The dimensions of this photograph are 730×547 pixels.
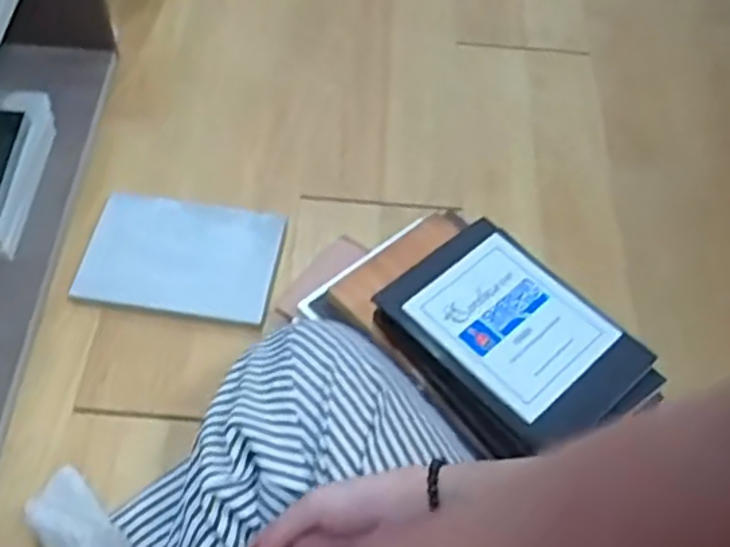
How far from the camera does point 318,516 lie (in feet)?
1.749

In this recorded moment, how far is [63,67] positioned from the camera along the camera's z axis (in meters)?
0.962

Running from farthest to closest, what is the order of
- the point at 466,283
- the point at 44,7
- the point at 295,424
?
the point at 44,7 → the point at 466,283 → the point at 295,424

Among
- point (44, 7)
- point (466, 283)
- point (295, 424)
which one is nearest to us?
point (295, 424)

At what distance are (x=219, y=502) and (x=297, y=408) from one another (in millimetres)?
91

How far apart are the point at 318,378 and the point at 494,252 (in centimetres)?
21.6

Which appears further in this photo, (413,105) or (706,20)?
(706,20)

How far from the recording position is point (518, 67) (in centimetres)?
112.5

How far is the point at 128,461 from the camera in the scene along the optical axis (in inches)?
29.40

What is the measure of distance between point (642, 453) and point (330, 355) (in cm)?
25.6

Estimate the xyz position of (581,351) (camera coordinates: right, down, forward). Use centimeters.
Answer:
(18.9, 6.9, 67.8)

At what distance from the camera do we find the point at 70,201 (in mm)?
904

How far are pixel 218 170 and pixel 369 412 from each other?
460mm

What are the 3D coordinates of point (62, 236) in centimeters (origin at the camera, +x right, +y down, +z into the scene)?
(-34.8, -4.2, 88.2)

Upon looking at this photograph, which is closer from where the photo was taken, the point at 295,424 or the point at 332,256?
the point at 295,424

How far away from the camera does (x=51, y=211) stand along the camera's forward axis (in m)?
0.877

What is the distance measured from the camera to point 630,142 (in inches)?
41.13

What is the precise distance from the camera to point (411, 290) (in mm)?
703

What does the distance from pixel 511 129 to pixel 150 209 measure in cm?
49.2

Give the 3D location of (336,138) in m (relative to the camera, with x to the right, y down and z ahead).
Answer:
(-0.037, -0.175, 1.002)

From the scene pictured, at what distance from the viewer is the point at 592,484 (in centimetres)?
51.5

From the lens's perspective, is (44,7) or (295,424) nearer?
(295,424)

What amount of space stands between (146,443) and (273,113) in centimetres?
47.1
